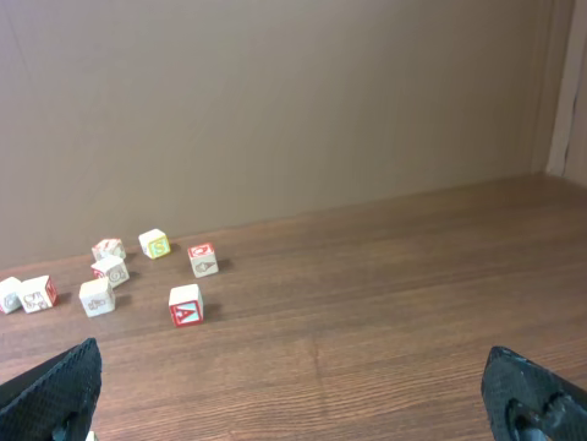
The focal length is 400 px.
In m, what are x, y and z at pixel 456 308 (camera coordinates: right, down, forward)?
(0.163, 0.087, 0.395)

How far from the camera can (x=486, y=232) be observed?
1.716 ft

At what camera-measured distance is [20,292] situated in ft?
1.545

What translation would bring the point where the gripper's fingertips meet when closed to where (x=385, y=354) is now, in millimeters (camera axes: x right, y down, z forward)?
(82, 83, 254)

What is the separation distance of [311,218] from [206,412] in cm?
36.3

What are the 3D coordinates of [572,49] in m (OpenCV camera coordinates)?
(0.429, -0.262, 0.602)

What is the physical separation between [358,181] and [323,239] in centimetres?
13.8

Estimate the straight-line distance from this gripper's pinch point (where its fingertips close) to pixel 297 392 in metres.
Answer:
0.252

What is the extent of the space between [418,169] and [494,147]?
13.4 centimetres

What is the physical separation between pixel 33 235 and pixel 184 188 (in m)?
0.237

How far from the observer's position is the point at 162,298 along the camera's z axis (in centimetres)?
47.4

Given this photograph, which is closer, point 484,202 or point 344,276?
point 344,276

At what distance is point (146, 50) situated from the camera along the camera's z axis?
1.701 ft

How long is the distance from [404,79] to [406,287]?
32.4 centimetres

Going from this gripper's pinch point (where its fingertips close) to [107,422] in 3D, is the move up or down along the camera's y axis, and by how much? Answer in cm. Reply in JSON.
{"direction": "down", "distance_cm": 12.9}

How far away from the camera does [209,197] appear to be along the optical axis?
61.5 cm

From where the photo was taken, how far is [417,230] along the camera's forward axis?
21.60 inches

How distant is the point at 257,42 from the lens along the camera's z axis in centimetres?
53.6

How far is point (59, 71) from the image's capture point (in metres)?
0.512

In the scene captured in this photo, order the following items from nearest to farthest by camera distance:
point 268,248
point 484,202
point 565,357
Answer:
point 565,357
point 268,248
point 484,202

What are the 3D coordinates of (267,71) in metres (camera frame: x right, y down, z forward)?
(-0.037, -0.208, 0.554)

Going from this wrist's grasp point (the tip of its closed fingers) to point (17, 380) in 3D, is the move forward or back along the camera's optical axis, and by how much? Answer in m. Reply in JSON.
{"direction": "back", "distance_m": 0.023}

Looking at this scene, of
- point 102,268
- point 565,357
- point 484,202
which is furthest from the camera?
point 484,202

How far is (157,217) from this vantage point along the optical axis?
2.010ft

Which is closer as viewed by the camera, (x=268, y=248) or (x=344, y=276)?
(x=344, y=276)

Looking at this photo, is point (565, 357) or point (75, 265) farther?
point (75, 265)

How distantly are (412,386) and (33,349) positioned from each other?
382mm
